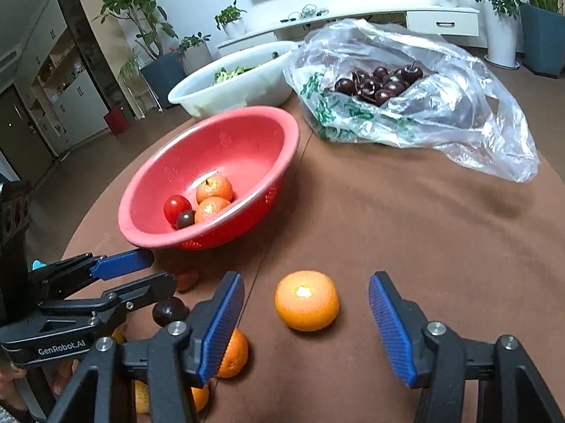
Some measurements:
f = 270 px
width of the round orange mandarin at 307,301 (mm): 37
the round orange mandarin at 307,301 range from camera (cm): 14.2
